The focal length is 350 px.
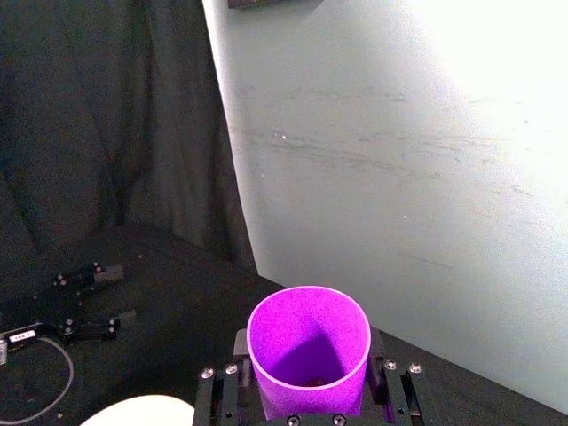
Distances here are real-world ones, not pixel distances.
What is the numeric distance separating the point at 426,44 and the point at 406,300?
53.8 cm

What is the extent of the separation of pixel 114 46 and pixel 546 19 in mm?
805

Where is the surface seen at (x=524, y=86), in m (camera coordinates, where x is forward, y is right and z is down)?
(0.528, 0.368, -0.194)

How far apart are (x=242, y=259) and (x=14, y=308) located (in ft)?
2.055

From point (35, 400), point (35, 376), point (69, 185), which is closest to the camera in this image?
point (35, 400)

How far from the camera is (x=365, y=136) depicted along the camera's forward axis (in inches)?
28.72

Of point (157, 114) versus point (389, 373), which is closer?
point (389, 373)

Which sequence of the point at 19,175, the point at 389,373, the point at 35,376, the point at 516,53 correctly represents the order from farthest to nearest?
the point at 19,175
the point at 516,53
the point at 35,376
the point at 389,373

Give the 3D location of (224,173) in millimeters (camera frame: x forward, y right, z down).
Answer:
(915, -155, -105)

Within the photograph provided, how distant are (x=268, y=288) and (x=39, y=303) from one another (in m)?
0.324

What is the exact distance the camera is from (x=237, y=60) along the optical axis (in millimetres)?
885

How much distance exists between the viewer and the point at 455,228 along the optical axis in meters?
0.674

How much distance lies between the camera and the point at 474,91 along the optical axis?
22.54 inches

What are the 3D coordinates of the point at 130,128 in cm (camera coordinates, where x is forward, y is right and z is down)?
(84.8, -37.4, -20.8)

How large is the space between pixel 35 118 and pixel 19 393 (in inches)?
21.50

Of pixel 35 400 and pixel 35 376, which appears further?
pixel 35 376

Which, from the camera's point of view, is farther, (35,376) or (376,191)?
(376,191)

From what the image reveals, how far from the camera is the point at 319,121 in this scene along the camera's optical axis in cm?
78.9

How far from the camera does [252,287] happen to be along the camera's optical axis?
0.603 meters

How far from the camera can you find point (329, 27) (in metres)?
0.696

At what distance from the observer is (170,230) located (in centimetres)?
97.4

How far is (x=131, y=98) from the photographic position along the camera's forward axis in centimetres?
82.8

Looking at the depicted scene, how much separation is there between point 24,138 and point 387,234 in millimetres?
799
